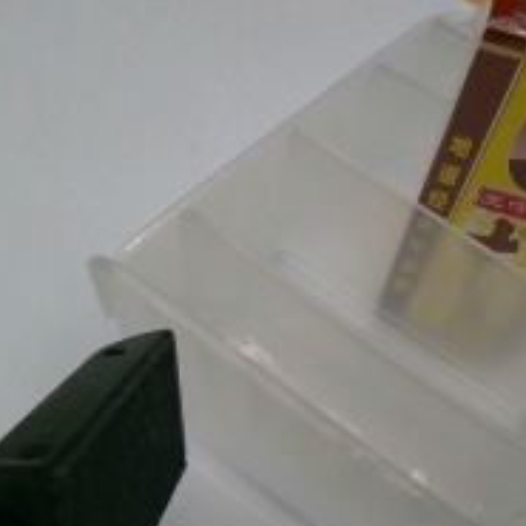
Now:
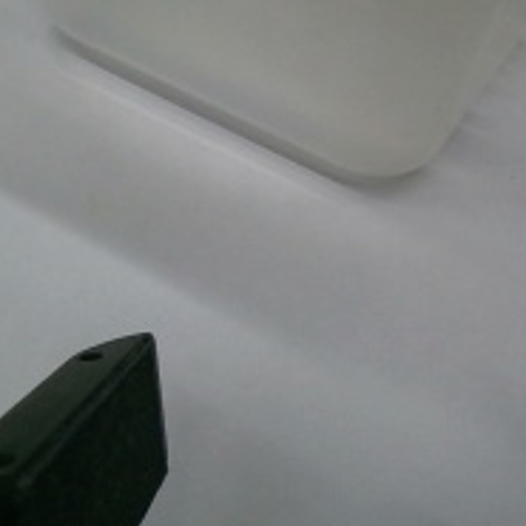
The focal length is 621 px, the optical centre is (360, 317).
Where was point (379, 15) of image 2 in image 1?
out of view
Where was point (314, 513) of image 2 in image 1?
out of view
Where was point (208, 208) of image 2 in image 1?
out of view
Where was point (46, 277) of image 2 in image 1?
out of view
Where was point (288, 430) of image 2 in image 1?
out of view
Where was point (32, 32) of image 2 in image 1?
hidden
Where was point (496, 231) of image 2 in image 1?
out of view
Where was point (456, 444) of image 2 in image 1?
out of view
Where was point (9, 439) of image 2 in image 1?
on the gripper
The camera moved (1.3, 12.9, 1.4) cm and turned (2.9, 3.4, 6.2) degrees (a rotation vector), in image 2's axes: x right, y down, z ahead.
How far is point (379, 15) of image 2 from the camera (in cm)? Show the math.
Match in image 1: out of view, so can't triangulate
Estimated depth ≈ 13.3 cm
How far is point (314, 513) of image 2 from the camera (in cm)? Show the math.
Match in image 1: out of view, so can't triangulate
Estimated depth ≈ 12.3 cm
